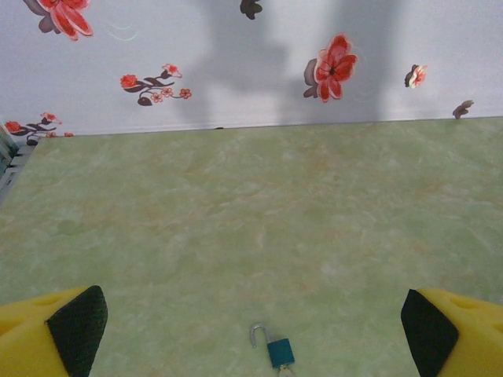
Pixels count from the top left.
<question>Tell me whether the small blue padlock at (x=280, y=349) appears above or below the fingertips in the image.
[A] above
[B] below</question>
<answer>[B] below</answer>
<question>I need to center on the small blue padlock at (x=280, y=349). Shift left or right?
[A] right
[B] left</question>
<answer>[A] right</answer>
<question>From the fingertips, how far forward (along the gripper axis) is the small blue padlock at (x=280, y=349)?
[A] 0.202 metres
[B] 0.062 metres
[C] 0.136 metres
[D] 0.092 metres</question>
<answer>[C] 0.136 metres</answer>
